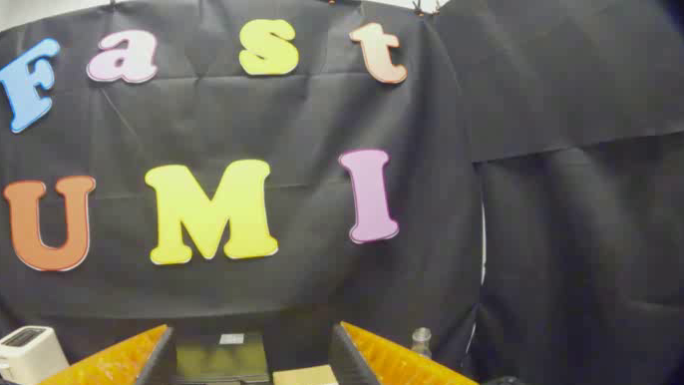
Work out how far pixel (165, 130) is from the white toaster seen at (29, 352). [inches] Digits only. 31.1
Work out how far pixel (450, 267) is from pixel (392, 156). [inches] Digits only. 17.9
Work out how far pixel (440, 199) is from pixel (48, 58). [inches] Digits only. 56.3
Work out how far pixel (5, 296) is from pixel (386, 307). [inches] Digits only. 47.8
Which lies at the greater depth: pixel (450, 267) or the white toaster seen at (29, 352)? pixel (450, 267)
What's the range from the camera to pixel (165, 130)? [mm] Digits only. 781
